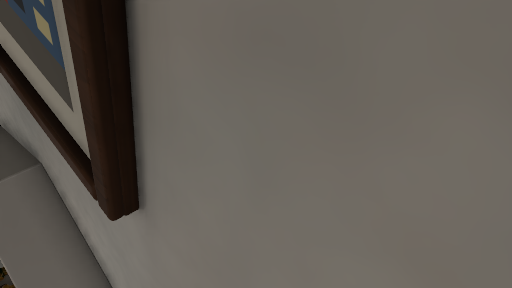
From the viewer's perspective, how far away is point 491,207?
4.15 inches

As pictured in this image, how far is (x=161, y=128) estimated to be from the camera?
23.1 centimetres

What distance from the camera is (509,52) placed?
0.088 m

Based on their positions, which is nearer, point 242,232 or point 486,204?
point 486,204

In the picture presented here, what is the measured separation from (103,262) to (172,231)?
0.269 m

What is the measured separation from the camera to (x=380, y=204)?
0.133 m

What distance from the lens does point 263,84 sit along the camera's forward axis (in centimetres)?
15.2

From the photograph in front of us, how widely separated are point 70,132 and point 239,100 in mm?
204

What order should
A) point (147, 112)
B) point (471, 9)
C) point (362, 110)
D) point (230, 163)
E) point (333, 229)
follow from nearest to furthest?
point (471, 9) < point (362, 110) < point (333, 229) < point (230, 163) < point (147, 112)

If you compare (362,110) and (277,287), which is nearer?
(362,110)

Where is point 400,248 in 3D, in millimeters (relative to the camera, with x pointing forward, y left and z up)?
(134, -42, -31)

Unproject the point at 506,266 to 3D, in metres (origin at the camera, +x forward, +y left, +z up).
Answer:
(0.109, -0.060, -0.029)

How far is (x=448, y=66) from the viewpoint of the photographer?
99 millimetres

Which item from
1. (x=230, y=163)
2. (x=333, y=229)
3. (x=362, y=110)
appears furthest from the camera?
(x=230, y=163)

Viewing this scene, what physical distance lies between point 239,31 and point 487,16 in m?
0.080

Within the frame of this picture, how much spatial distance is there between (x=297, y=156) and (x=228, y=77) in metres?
0.039

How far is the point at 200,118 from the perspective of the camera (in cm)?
19.5

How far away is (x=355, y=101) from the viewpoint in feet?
0.406

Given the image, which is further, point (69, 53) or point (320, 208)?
point (69, 53)

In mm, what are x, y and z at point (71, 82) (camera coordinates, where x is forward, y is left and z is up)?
(273, 110, 37)

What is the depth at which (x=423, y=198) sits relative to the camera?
0.120 metres

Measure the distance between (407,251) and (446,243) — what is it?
1.5 cm

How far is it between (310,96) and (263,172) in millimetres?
48
